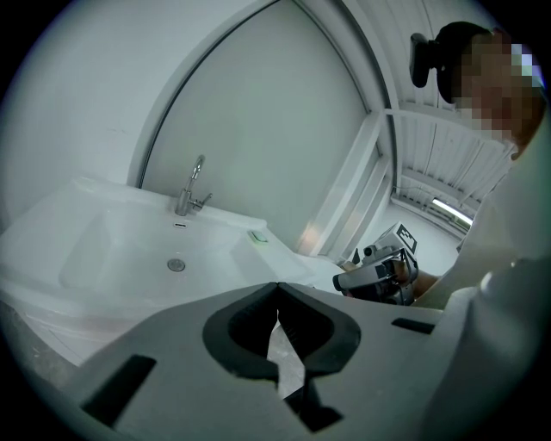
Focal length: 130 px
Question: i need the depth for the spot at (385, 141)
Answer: 1422 mm

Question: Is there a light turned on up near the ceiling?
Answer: Yes, a long, narrow light is glowing up at the right.

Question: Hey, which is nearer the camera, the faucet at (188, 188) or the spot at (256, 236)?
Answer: the faucet

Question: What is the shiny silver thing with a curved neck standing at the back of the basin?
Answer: A faucet.

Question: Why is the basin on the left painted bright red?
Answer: The basin isn't red; it's white.

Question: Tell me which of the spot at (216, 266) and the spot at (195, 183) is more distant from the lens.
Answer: the spot at (195, 183)

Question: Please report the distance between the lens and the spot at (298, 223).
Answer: 1278 mm

